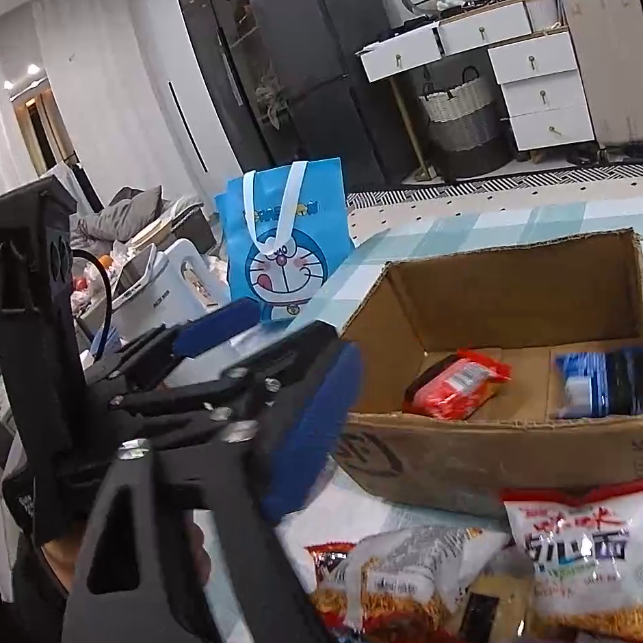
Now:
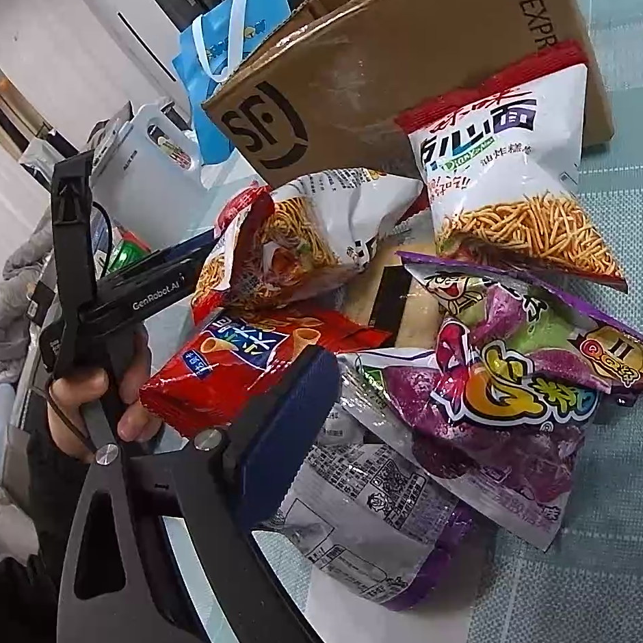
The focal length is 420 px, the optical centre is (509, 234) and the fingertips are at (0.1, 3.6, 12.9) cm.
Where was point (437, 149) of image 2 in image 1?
[544, 552]
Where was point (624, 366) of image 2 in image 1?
out of view
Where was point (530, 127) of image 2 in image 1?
[623, 557]
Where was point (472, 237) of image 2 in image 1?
[570, 626]
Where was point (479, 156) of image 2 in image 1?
[581, 575]
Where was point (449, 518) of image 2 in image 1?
out of view
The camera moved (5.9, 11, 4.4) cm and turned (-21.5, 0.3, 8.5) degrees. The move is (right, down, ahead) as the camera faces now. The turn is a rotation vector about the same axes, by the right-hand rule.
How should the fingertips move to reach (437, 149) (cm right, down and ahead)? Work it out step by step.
Match in image 1: (544, 552)
Lens distortion: too large to triangulate
Depth by eye ≈ 15.3 cm
Right of the camera = (x - centre x) * depth / focal length = (437 - 509) * 15.3 / 420 = -2.6 cm
Down from the camera = (y - centre y) * depth / focal length = (149 - 234) * 15.3 / 420 = -3.1 cm
Offset = (right, down, depth) - fingertips = (-2.6, -3.1, 15.3) - (0.1, 3.6, 12.9) = (-2.7, -6.7, 2.4) cm
Is that point where the fingertips would close? no
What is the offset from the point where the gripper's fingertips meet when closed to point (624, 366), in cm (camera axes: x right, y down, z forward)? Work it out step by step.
Match in image 1: out of view, so can't triangulate
Depth by eye ≈ 11.3 cm
Right of the camera ≈ 3.3 cm
Down from the camera ≈ 3.8 cm
Offset = (right, down, depth) - fingertips = (3.3, 3.8, 11.3) - (0.1, 3.6, 12.9) = (3.2, 0.2, -1.6) cm
Is that point where the fingertips would close? maybe
